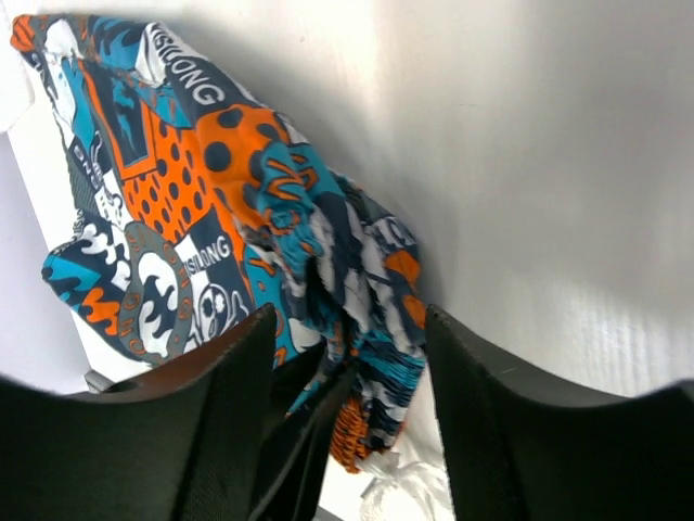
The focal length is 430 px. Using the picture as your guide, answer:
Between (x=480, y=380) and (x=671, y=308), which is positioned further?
(x=671, y=308)

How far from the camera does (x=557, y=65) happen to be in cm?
13.4

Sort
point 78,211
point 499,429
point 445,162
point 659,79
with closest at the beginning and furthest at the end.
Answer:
point 499,429
point 659,79
point 445,162
point 78,211

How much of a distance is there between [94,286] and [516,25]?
481mm

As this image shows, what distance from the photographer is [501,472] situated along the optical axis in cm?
6.2

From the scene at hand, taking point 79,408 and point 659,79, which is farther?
point 659,79

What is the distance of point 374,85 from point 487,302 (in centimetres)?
10.5

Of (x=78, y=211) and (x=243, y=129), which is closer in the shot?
(x=243, y=129)

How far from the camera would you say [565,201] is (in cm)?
14.6

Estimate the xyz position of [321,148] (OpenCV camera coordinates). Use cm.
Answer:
(-1.6, -5.8, 21.6)

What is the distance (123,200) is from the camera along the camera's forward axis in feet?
1.27

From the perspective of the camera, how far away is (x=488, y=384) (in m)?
0.08

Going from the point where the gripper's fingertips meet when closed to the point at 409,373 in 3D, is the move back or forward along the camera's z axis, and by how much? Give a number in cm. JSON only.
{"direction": "forward", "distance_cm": 5.4}

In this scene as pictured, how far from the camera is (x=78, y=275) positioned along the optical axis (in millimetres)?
472

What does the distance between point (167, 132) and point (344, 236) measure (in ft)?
0.60

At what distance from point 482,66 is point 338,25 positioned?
0.07m

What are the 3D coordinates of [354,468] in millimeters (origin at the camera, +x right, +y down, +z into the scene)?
(1, 126, 260)

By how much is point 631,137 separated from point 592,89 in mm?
19

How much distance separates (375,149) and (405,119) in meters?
0.02

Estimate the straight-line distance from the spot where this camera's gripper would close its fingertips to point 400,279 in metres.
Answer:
0.04

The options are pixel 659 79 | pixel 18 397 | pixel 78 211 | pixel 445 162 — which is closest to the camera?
pixel 18 397

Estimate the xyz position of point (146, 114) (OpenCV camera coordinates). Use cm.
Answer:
(-14.7, -10.6, 30.1)

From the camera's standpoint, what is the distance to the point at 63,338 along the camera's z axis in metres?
0.73

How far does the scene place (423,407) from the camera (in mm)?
225

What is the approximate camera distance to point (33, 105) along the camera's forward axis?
0.52 metres

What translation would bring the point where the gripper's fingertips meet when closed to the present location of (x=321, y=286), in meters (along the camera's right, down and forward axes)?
(-0.013, -0.007, 0.043)

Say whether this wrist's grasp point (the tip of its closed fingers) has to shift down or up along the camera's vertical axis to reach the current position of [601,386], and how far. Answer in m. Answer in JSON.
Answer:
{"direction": "down", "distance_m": 0.030}
